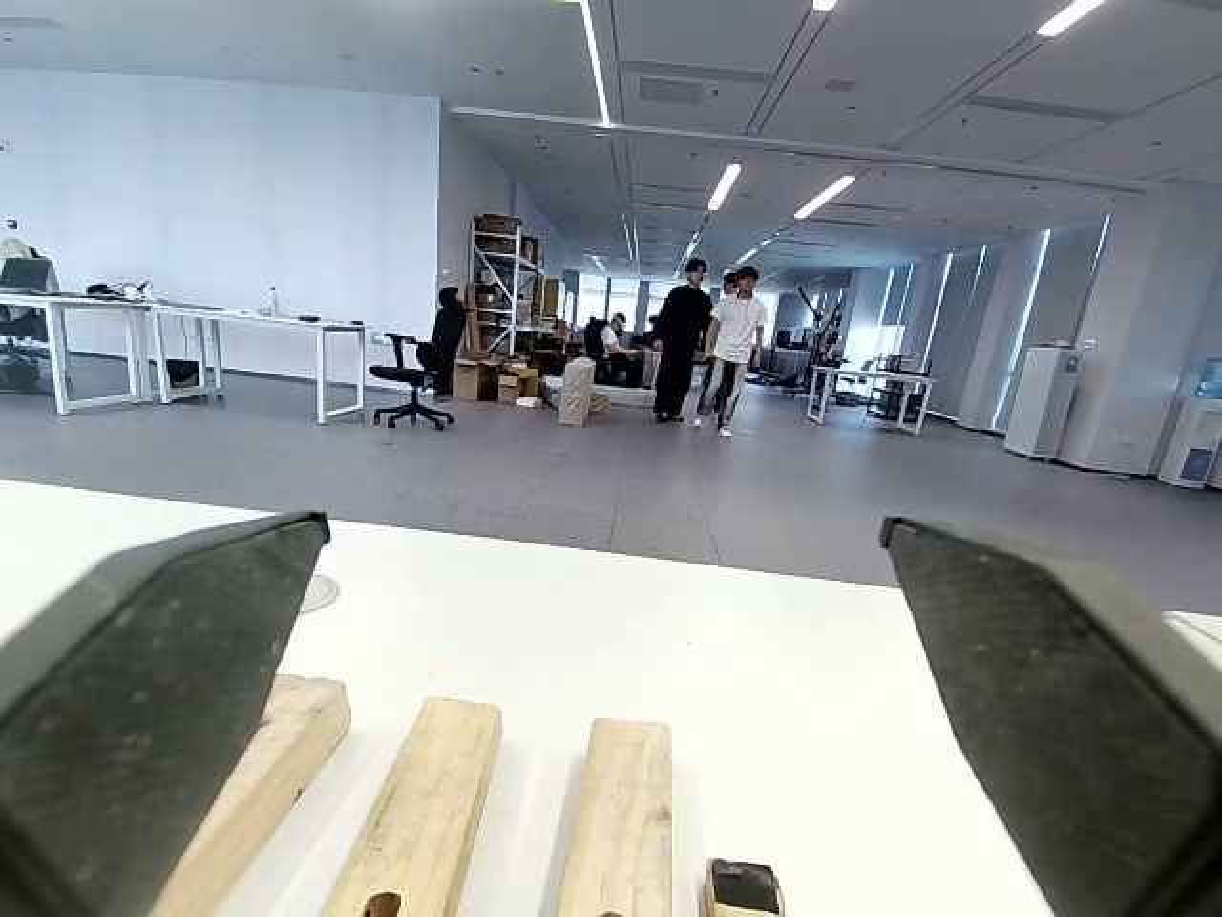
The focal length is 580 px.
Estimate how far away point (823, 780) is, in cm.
25.8
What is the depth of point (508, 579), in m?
0.421
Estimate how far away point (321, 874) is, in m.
0.191
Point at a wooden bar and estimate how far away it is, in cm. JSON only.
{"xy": [617, 870], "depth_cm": 19.1}
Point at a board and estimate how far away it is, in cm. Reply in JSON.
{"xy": [308, 715], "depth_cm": 22.9}
